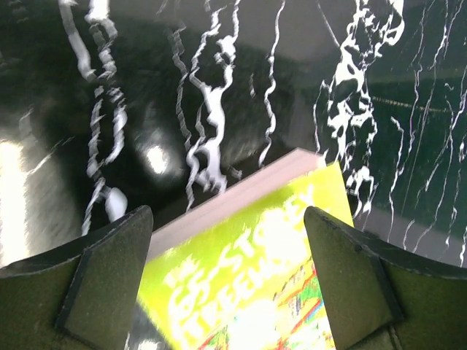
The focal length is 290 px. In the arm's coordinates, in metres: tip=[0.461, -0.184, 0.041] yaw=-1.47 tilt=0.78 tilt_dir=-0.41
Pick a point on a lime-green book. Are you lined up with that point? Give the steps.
Lime-green book: at (230, 284)
Going straight down, the gripper lands at: (225, 210)
Gap right in the picture: about 0.003 m
Gap up in the picture: about -0.043 m
Picture right, in the arm's axes = (cos(yaw), sin(yaw)) = (cos(-1.47), sin(-1.47)) = (0.101, -0.995)
Picture up, in the arm's axes = (-sin(yaw), cos(yaw)) = (0.995, 0.101)
Move = gap right * picture right + gap up * picture up = 0.003 * (0.101, -0.995) + (-0.043) * (0.995, 0.101) = (-0.042, -0.007) m
Target = tip + move = (0.461, -0.184) + (-0.042, -0.007) = (0.419, -0.191) m
Length of the move = sqrt((-0.042)^2 + (-0.007)^2) = 0.043 m
Lined up (within 0.02 m)? 0.043 >= 0.02, so no
